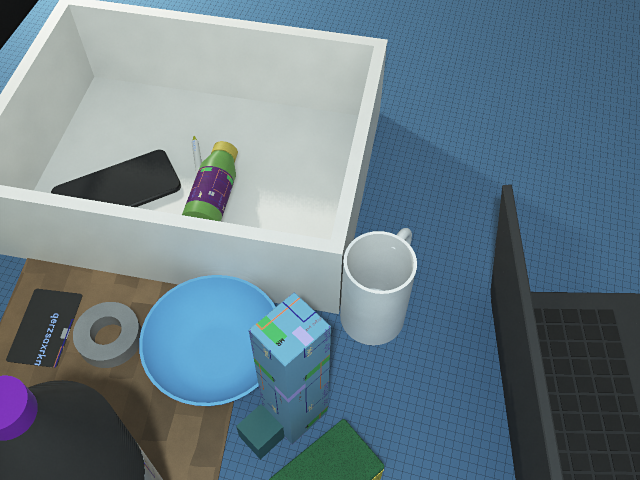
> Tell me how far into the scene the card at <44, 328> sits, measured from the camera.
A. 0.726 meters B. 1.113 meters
A
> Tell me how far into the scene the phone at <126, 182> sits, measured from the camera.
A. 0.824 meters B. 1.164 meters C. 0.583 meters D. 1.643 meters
A
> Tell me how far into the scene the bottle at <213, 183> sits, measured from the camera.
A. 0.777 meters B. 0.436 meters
A
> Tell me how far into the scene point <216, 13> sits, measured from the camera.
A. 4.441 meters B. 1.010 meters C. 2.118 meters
B
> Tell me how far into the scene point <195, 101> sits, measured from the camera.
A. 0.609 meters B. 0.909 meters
B
